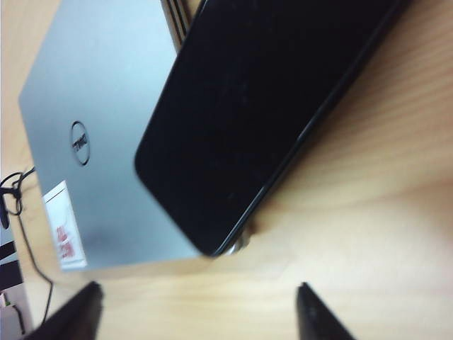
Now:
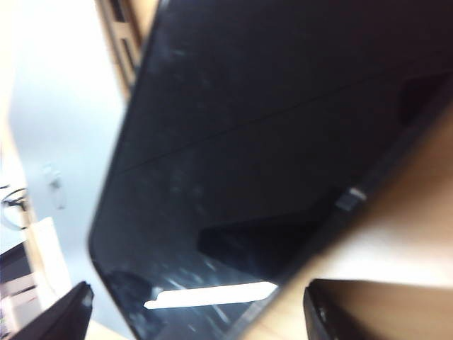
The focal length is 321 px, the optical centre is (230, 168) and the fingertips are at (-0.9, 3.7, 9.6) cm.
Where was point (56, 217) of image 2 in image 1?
[74, 177]
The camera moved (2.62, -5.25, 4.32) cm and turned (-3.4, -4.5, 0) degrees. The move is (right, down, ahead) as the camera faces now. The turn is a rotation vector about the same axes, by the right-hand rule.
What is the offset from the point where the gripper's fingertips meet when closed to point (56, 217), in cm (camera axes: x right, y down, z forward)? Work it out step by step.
In image 1: (74, 177)
Lens distortion: small
With the camera's turn undone = (74, 177) rotated by (3.4, 4.5, 0) degrees = (104, 158)
Parallax in y = 158 - 217 = -59 px
Pixels from centre = 158 - 168 = -10 px
Depth = (focal length × move down - pixels from centre × move ahead) / parallax = (321 × (-5.25) - (-10) × 4.32) / (-59) = (-1685.25 - (-43.2)) / (-59) = -1642.05 / (-59) = 27.8 cm
Right of the camera = (x - centre x) × depth / focal length = (56 - 230) × 27.8 / 321 = -15.1 cm
Down from the camera = (y - centre y) × depth / focal length = (217 - 168) × 27.8 / 321 = 4.2 cm
From the fingertips = (right, down, depth) - fingertips = (-15.1, 4.2, 27.8) - (-0.9, 3.7, 9.6) = (-14.2, 0.5, 18.2) cm
Is that point where the fingertips would close? no
